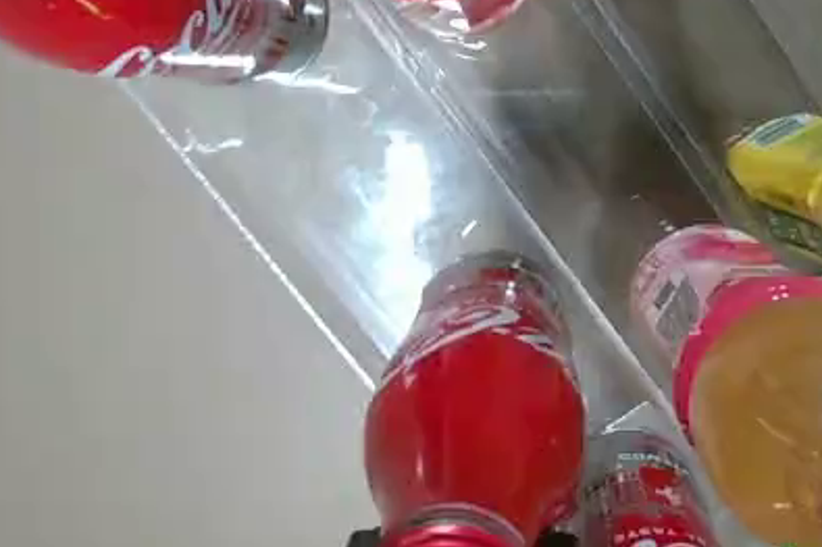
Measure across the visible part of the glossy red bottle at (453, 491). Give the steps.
Real size: about 3.9 cm
Endpoints: (372, 486), (565, 500)
Size in the image = sqrt((565 - 372)^2 + (500 - 486)^2) = 194 px
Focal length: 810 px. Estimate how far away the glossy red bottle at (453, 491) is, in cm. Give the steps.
Distance = focal length * real size / size in the image = 810 * 3.9 / 194 = 16.3 cm
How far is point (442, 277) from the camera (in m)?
0.26
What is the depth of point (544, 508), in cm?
15.6
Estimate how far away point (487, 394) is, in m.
0.17
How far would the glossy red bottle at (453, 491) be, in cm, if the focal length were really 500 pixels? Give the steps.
Distance = focal length * real size / size in the image = 500 * 3.9 / 194 = 10.1 cm
